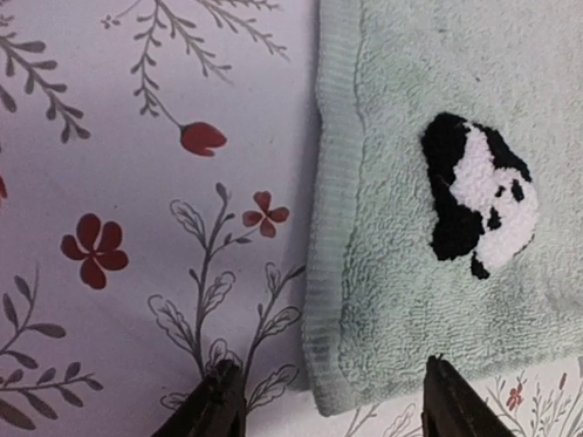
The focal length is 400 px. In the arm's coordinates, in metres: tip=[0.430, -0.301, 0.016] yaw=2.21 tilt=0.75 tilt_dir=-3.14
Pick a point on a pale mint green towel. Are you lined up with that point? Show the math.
Pale mint green towel: at (454, 13)
Spot straight below the gripper: (312, 365)
Error right in the picture ≈ 0.066 m
Error up in the picture ≈ 0.127 m
Picture right, in the arm's axes = (cos(yaw), sin(yaw)) = (cos(2.21), sin(2.21)) = (-0.597, 0.803)
Picture up, in the arm's axes = (-sin(yaw), cos(yaw)) = (-0.803, -0.597)
Move = error right · picture right + error up · picture up = 0.066 · (-0.597, 0.803) + 0.127 · (-0.803, -0.597) = (-0.141, -0.023) m
Target = tip + move = (0.430, -0.301) + (-0.141, -0.023) = (0.289, -0.324) m
Length of the move = √((-0.141)² + (-0.023)²) = 0.143 m
Lined up (within 0.02 m)? 0.143 ≥ 0.02, so no
